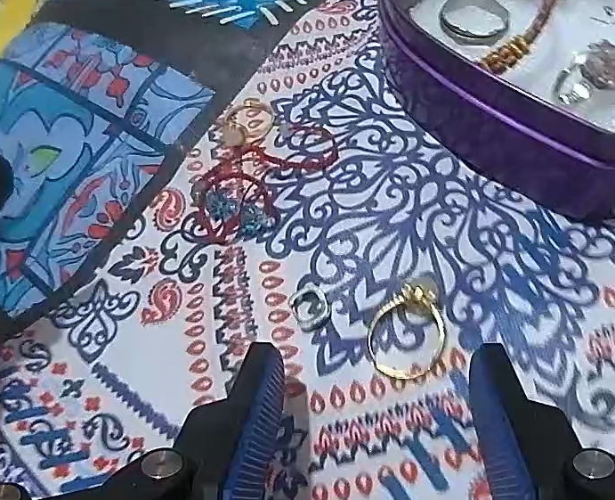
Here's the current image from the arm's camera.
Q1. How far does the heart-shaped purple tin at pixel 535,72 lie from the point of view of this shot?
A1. 5.4 in

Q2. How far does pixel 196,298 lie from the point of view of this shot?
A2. 6.2 in

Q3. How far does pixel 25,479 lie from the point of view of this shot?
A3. 5.0 in

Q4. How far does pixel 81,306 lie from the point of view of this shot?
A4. 6.7 in

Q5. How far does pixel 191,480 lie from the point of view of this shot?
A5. 3.1 in

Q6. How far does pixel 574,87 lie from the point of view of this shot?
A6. 5.1 in

